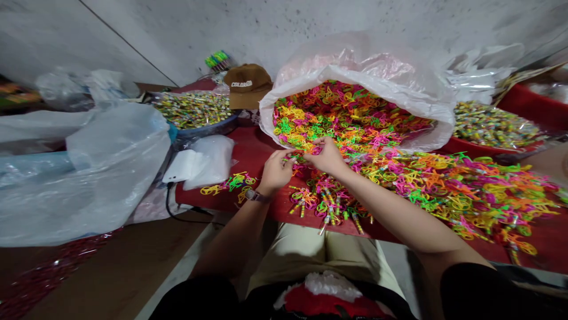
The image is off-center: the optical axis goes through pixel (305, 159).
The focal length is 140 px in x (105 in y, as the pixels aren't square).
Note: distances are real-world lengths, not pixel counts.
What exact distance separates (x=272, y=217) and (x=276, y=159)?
21.8 cm

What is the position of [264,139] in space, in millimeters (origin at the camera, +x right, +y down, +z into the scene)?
(-178, -119, 610)

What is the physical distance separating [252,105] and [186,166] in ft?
1.165

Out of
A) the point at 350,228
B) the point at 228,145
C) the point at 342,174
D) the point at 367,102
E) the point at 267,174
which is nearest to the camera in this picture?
the point at 342,174

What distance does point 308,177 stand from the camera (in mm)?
468

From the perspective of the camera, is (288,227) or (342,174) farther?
(288,227)

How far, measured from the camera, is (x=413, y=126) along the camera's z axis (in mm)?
491

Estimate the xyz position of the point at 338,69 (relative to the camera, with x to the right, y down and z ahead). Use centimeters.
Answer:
(8.4, -30.0, 35.1)

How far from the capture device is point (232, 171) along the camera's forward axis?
18.53 inches

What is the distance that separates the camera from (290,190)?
43.2 centimetres

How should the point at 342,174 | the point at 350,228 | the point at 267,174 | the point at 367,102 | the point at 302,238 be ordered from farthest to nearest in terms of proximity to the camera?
1. the point at 367,102
2. the point at 302,238
3. the point at 350,228
4. the point at 267,174
5. the point at 342,174

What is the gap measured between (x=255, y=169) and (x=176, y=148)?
0.314 meters

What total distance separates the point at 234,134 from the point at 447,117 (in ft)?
2.472

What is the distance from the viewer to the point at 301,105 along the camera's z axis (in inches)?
21.59

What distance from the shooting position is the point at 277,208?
0.393 meters

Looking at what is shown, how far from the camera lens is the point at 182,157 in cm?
47.7

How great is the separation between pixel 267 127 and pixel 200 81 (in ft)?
4.052

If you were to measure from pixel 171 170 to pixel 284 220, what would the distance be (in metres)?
0.412

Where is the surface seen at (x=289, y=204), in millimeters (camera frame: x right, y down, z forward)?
(-43, 168, 397)

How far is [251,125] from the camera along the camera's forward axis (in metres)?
0.660

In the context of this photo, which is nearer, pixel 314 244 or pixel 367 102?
pixel 314 244

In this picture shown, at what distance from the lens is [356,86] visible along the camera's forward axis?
425mm
